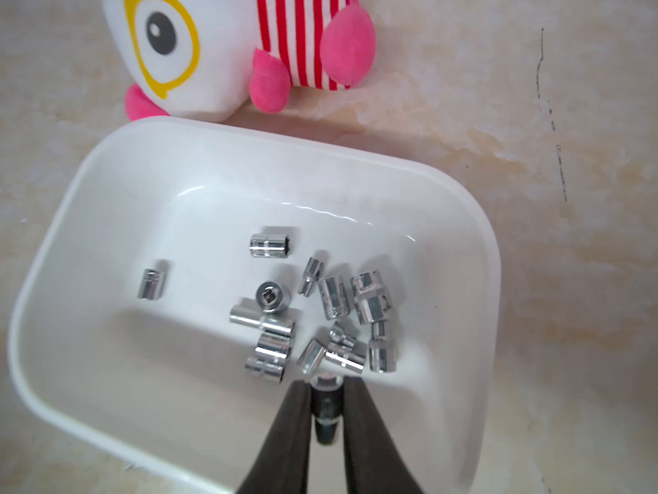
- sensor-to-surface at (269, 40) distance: 193 millimetres
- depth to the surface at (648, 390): 172 millimetres
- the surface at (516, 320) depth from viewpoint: 187 millimetres
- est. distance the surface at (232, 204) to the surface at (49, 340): 134 millimetres
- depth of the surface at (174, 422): 148 millimetres
